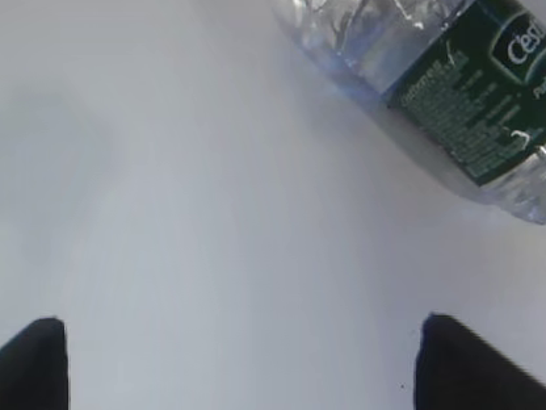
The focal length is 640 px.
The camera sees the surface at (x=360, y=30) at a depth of two hundred fifty-six millimetres.
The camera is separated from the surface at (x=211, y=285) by two hundred eighty-nine millimetres.
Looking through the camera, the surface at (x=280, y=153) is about two hundred eighty-eight millimetres away.
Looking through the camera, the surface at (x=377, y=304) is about two hundred ninety-two millimetres away.
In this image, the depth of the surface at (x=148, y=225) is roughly two hundred eighty-seven millimetres.
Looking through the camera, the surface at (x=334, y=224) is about two hundred ninety millimetres away.
